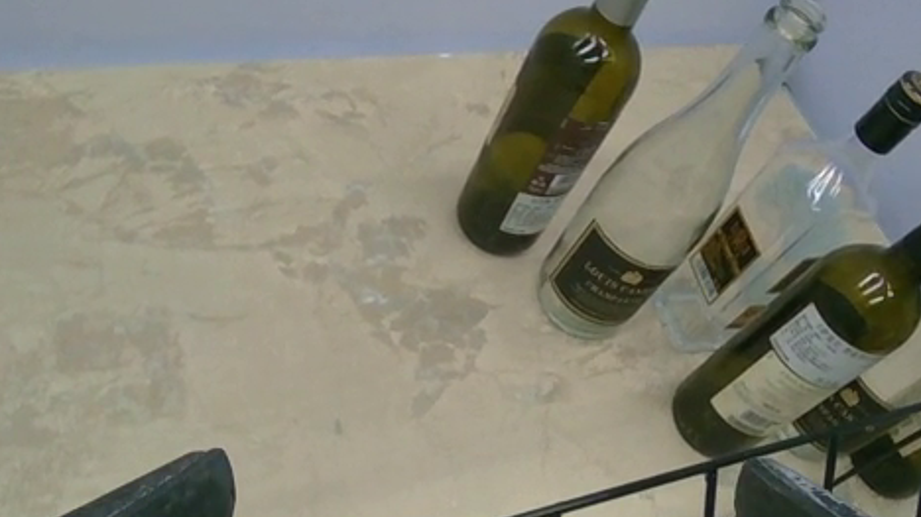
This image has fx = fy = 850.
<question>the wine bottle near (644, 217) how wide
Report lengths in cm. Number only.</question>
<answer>6.6</answer>
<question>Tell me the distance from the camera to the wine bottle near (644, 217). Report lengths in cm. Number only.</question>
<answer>56.7</answer>
